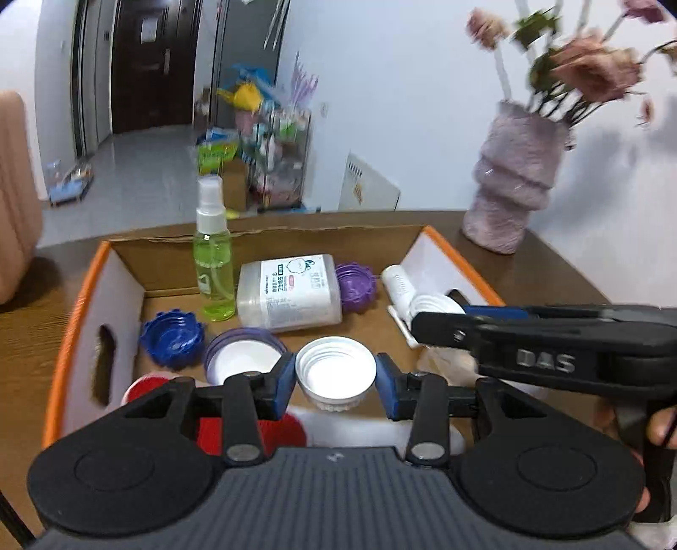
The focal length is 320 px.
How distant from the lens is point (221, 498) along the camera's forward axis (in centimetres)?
4.3

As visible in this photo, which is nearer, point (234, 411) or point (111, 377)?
point (234, 411)

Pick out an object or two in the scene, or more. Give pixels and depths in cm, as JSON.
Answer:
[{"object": "purple lid", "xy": [356, 287], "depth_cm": 30.4}, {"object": "cardboard box", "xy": [271, 249], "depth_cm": 28.8}, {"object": "fuzzy pink vase", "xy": [513, 186], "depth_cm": 39.9}, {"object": "white label", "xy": [292, 294], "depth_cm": 24.8}, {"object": "purple-rimmed lid", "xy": [243, 353], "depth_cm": 24.5}, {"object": "white screw cap", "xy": [336, 372], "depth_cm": 13.6}]

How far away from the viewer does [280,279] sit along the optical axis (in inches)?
10.23

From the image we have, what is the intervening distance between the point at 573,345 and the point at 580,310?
0.282 ft

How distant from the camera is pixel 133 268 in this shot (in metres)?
0.254

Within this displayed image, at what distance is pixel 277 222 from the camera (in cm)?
43.2

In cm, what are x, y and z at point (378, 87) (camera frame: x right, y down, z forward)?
(16.7, -77.3, 107.9)

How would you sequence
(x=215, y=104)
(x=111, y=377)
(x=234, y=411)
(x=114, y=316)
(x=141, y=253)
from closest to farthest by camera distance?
1. (x=234, y=411)
2. (x=111, y=377)
3. (x=114, y=316)
4. (x=141, y=253)
5. (x=215, y=104)

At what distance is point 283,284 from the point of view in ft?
0.831

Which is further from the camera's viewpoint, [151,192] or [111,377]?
[151,192]

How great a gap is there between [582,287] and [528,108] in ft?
1.102

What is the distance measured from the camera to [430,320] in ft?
0.522

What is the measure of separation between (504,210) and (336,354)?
0.420 m

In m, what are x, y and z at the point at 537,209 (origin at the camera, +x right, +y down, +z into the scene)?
(0.315, -0.114, 0.417)

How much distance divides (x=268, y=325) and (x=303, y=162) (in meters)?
1.819

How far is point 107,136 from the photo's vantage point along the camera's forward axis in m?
3.053

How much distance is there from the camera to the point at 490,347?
121mm
